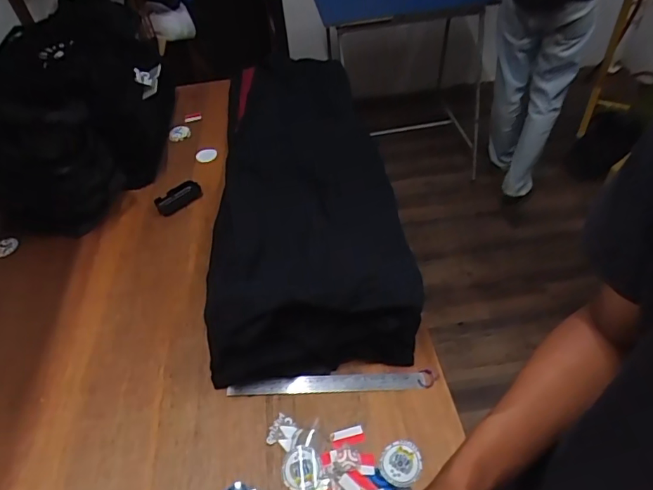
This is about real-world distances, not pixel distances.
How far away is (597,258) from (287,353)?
1.578 ft

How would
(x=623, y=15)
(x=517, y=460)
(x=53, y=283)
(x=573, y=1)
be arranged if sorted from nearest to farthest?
(x=517, y=460) → (x=53, y=283) → (x=573, y=1) → (x=623, y=15)

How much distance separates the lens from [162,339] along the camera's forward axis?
2.871 feet

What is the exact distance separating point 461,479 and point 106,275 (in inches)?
33.33

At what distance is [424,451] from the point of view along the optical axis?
0.704m

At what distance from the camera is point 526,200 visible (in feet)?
7.477

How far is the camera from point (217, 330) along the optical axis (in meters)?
0.696

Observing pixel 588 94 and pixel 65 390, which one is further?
pixel 588 94

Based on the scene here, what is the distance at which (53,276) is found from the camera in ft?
3.322

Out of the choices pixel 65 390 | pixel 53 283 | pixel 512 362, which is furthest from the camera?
pixel 512 362

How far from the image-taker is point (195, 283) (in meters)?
0.941

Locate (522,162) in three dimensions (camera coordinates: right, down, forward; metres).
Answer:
(0.873, -0.370, 2.100)

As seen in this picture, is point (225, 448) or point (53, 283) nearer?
point (225, 448)

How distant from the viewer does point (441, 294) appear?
185.9 cm

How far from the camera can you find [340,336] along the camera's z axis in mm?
750

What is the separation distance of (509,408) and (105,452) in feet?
2.045

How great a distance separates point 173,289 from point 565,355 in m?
0.731

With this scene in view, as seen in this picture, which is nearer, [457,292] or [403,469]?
[403,469]

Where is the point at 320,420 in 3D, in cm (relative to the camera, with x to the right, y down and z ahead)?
(-1.0, 27.7, 74.8)

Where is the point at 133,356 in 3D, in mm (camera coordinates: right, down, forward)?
(-350, 202, 854)

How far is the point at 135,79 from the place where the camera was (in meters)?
1.178

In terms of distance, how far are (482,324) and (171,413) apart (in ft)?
4.326

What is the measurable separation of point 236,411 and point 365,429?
0.211 metres
